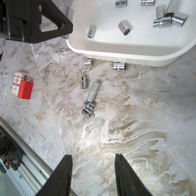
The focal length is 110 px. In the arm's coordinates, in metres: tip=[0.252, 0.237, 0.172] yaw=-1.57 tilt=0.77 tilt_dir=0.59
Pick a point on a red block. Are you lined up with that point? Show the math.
Red block: at (25, 89)
Where the gripper would land if lowered vertically: (129, 133)
Error right in the picture ~ -0.339 m
Error up in the picture ~ 0.114 m
Picture right, in the arm's axes = (cos(yaw), sin(yaw)) = (cos(-1.57), sin(-1.57)) = (0.001, -1.000)
Picture up, in the arm's axes = (-sin(yaw), cos(yaw)) = (1.000, 0.001)
Move = error right * picture right + error up * picture up = -0.339 * (0.001, -1.000) + 0.114 * (1.000, 0.001) = (0.114, 0.339) m
New position = tip + move = (0.252, 0.237) + (0.114, 0.339) = (0.366, 0.576) m
Length of the move = sqrt(0.114**2 + 0.339**2) = 0.358 m
Lined up (within 0.02 m)? 0.358 >= 0.02, so no
